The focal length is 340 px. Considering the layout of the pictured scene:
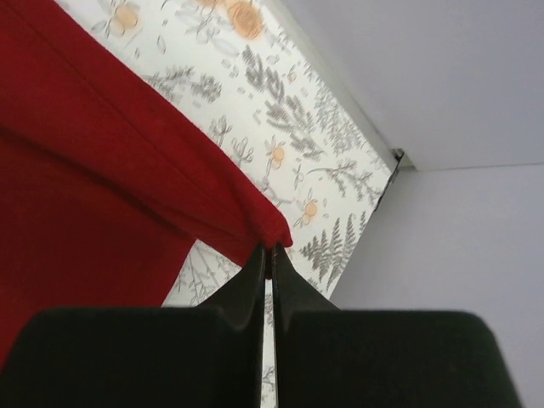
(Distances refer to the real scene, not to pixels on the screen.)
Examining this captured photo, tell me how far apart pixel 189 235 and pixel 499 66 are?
9.97 inches

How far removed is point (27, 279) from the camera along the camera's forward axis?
16.7 cm

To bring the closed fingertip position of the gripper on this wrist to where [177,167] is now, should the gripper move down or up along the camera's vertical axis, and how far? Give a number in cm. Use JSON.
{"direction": "up", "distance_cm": 4.0}

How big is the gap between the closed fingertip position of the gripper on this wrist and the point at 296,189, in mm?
142

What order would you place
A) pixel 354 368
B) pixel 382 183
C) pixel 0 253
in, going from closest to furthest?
1. pixel 354 368
2. pixel 0 253
3. pixel 382 183

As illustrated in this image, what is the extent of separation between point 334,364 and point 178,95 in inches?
8.80

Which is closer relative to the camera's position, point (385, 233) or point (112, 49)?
point (112, 49)

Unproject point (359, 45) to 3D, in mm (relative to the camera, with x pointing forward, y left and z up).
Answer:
(288, -76, 141)

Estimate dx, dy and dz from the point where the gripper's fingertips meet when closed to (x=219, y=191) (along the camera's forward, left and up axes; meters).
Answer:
(0.025, 0.026, 0.028)

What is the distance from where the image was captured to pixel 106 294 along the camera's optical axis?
0.186m

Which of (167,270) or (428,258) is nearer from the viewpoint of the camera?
(167,270)

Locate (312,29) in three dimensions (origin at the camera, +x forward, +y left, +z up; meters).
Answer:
(0.291, -0.035, 0.157)

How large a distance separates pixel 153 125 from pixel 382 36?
203 mm

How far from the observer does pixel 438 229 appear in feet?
1.073

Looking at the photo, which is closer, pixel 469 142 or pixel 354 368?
pixel 354 368

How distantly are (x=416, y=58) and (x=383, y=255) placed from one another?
0.188 meters

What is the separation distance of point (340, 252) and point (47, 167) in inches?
9.55

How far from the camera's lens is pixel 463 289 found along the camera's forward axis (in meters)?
0.276

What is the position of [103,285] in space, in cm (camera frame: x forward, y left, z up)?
(18.5, 9.4, -4.3)

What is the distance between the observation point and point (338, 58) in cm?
30.9

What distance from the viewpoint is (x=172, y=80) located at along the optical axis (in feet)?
0.724

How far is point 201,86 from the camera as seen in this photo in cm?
23.3

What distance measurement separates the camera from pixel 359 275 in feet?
1.139

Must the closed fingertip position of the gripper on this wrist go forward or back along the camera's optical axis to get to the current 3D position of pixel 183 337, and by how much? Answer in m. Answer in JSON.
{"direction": "back", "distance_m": 0.117}

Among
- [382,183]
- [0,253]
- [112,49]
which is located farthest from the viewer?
[382,183]

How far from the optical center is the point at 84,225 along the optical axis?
179 millimetres

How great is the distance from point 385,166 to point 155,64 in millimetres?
245
